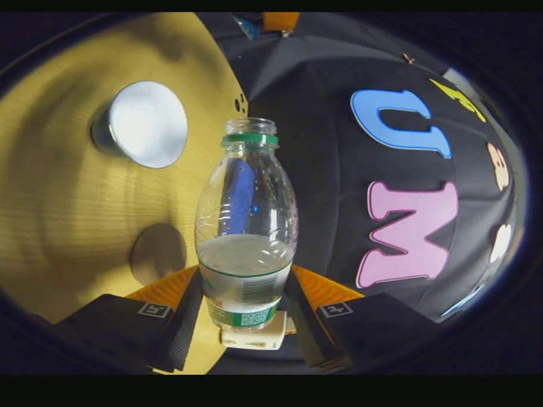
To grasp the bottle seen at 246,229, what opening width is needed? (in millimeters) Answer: The real-world width of the bottle seen at 246,229 is close to 61 mm.
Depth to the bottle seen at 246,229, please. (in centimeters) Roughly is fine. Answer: The estimated depth of the bottle seen at 246,229 from the camera is 10 cm.
